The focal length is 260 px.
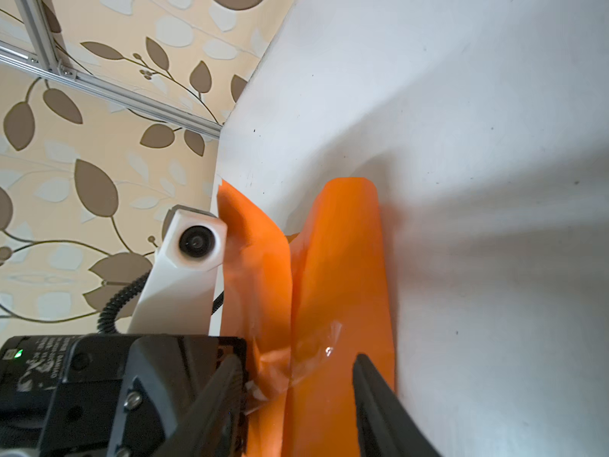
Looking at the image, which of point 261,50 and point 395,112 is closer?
point 395,112

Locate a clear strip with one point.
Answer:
[313,356]

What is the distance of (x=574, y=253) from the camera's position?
10.8cm

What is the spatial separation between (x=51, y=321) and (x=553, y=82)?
0.859m

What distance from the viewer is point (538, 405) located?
11.2 cm

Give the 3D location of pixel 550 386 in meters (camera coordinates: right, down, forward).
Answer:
(0.101, 0.061, 0.109)

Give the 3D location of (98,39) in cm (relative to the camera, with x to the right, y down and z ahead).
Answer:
(-46.0, -39.4, 54.6)

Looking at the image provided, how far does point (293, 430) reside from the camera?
0.134 meters

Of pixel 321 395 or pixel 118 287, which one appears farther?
pixel 118 287

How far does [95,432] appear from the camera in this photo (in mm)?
132

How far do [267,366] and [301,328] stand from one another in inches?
1.19

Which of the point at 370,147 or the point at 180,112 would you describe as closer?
the point at 370,147

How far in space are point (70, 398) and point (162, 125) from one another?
0.796 m

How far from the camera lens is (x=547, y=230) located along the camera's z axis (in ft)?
0.380

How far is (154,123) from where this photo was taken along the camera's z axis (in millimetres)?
747

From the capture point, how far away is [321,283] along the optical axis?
0.144 m

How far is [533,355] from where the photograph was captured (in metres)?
0.115

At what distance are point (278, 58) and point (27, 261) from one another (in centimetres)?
68.4
